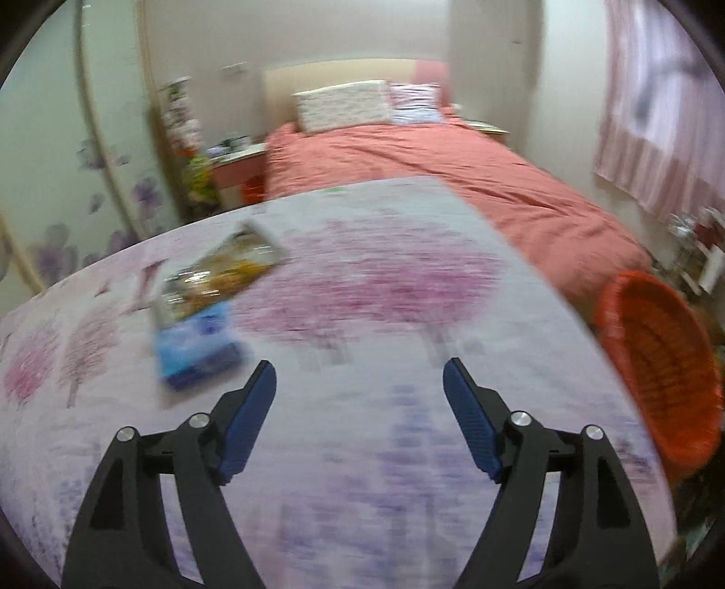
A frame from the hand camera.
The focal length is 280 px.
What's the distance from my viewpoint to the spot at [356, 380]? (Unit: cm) 17.7 cm.
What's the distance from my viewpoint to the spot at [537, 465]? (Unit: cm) 5.1 cm.
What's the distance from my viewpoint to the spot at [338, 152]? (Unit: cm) 128.7 cm.
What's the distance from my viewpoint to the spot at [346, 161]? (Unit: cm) 117.0 cm.
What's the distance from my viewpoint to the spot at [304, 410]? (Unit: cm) 16.3 cm.
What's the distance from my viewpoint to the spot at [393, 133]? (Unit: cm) 151.3 cm.
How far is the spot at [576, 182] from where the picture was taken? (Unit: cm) 186.6 cm.
